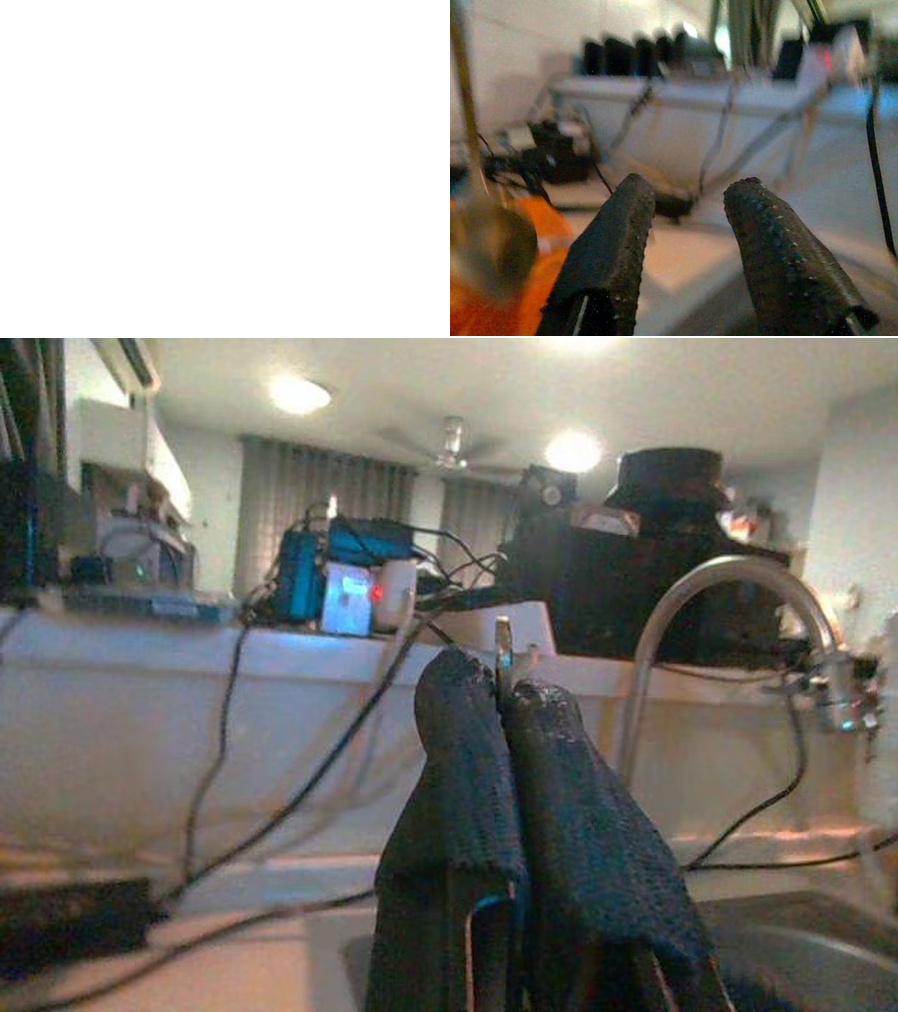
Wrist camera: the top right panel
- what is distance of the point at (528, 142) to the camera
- It's roughly 59.3 cm from the lens.
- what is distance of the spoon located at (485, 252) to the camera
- It's roughly 15.4 cm from the lens.
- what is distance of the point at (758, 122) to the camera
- It's roughly 41.6 cm from the lens.
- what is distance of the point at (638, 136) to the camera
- It's roughly 58.3 cm from the lens.
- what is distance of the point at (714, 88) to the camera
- It's roughly 45.5 cm from the lens.
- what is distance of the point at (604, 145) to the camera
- It's roughly 65.0 cm from the lens.
